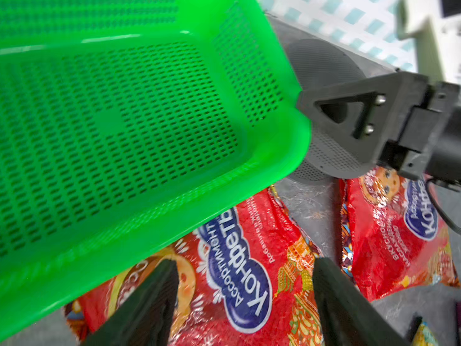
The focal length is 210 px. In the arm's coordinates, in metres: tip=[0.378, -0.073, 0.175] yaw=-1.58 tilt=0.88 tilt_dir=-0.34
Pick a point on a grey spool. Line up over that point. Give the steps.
Grey spool: at (323, 67)
Where the gripper would land: (197, 253)
Offset right in the picture: about 0.162 m
Offset up in the picture: about 0.232 m
Picture right, in the arm's axes = (cos(yaw), sin(yaw)) = (cos(-1.58), sin(-1.58)) = (-0.009, -1.000)
Picture up, in the arm's axes = (-sin(yaw), cos(yaw)) = (1.000, -0.009)
Move = offset right * picture right + offset up * picture up = 0.162 * (-0.009, -1.000) + 0.232 * (1.000, -0.009) = (0.231, -0.164) m
New position = tip + move = (0.378, -0.073) + (0.231, -0.164) = (0.609, -0.237) m
Distance to move = sqrt(0.231^2 + (-0.164)^2) = 0.283 m
Lined up already (within 0.02 m)? 0.283 >= 0.02, so no
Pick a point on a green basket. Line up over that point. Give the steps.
Green basket: at (122, 118)
Where the gripper would land: (197, 253)
Offset right in the picture: about -0.090 m
Offset up in the picture: about 0.134 m
Picture right, in the arm's axes = (cos(yaw), sin(yaw)) = (cos(-1.58), sin(-1.58)) = (-0.009, -1.000)
Picture up, in the arm's axes = (-sin(yaw), cos(yaw)) = (1.000, -0.009)
Move = offset right * picture right + offset up * picture up = -0.090 * (-0.009, -1.000) + 0.134 * (1.000, -0.009) = (0.135, 0.089) m
New position = tip + move = (0.378, -0.073) + (0.135, 0.089) = (0.513, 0.016) m
Distance to move = sqrt(0.135^2 + 0.089^2) = 0.162 m
Lined up already (within 0.02 m)? 0.162 >= 0.02, so no
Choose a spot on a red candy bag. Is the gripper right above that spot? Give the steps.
Red candy bag: at (399, 247)
Where the gripper would land: (197, 253)
Offset right in the picture: about 0.302 m
Offset up in the picture: about 0.000 m
Picture right, in the arm's axes = (cos(yaw), sin(yaw)) = (cos(-1.58), sin(-1.58)) = (-0.009, -1.000)
Picture up, in the arm's axes = (-sin(yaw), cos(yaw)) = (1.000, -0.009)
Move = offset right * picture right + offset up * picture up = 0.302 * (-0.009, -1.000) + 0.000 * (1.000, -0.009) = (-0.003, -0.302) m
New position = tip + move = (0.378, -0.073) + (-0.003, -0.302) = (0.375, -0.375) m
Distance to move = sqrt((-0.003)^2 + (-0.302)^2) = 0.302 m
Lined up (within 0.02 m)? 0.302 >= 0.02, so no
